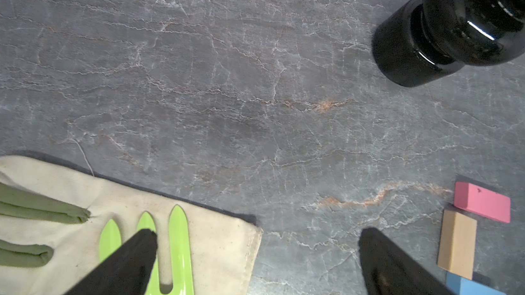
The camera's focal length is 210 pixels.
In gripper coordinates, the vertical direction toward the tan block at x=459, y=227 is down.
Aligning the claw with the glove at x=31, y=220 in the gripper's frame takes 17.8 cm to the left and 5.8 cm down.
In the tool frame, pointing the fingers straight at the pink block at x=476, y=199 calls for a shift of 25.3 cm to the right and 9.8 cm down.
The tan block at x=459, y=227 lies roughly 26.9 cm from the fingertips.
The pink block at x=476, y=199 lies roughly 29.5 cm from the fingertips.
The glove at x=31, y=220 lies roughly 19.6 cm from the fingertips.
